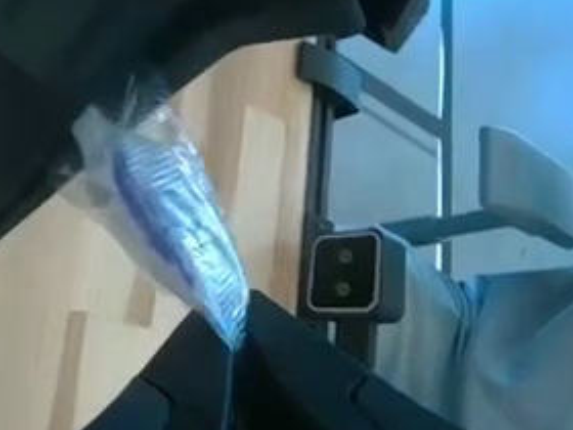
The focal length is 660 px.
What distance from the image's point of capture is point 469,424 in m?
0.74

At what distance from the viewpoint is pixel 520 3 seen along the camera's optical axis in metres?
2.86

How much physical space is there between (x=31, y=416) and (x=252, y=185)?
173mm

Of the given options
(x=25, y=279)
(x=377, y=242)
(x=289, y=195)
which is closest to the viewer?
(x=25, y=279)

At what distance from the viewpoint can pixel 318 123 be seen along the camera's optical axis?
16.79 inches

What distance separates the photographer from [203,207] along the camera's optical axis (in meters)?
0.10

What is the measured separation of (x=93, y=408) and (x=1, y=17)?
9.03 inches

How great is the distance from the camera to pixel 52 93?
0.09 meters

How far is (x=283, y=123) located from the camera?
1.317 feet

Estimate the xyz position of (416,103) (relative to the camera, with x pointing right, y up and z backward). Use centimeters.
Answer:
(39.6, 35.0, -215.1)

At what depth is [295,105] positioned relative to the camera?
1.356 ft

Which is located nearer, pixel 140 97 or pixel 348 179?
pixel 140 97

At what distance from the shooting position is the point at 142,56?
95mm

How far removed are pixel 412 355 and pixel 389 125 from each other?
1.32 meters

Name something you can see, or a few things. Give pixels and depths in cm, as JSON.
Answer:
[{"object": "wrapped toothbrush", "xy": [162, 207], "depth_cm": 9.1}]

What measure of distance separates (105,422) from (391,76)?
207.8 cm

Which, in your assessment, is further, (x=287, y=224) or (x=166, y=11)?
(x=287, y=224)

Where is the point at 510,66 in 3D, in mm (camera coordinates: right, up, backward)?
(844, 572, -2687)
